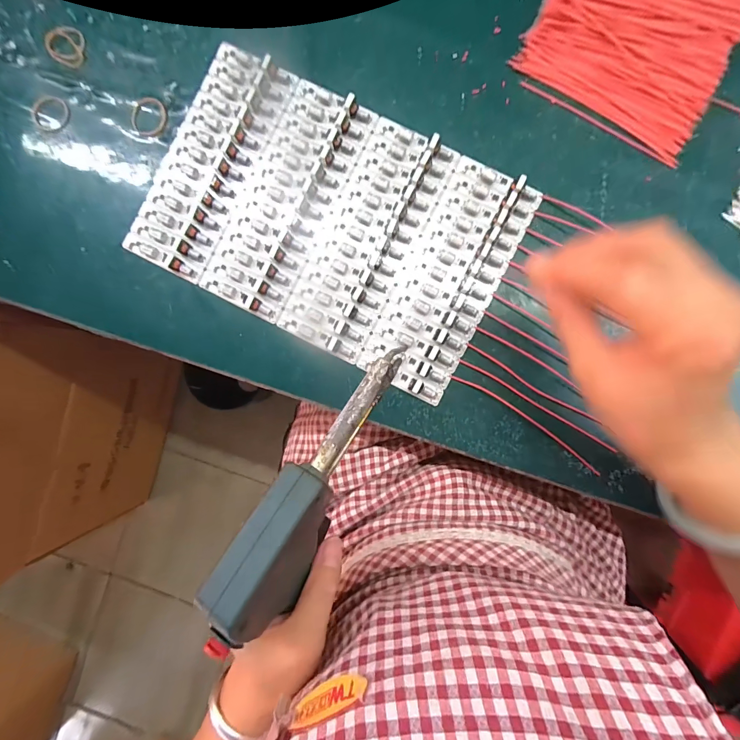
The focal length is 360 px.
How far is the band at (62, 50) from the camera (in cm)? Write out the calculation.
Opposite edges: (68, 26), (68, 68)
Actual size ≈ 3.6 cm
Size in pixels = 68 - 26 = 42 px
Distance from the camera = focal length * actual size / size in pixels = 360 * 3.6 / 42 = 30.9 cm
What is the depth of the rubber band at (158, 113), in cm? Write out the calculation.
Opposite edges: (149, 96), (149, 138)
Actual size ≈ 3.6 cm
Size in pixels = 138 - 96 = 42 px
Distance from the camera = focal length * actual size / size in pixels = 360 * 3.6 / 42 = 30.9 cm
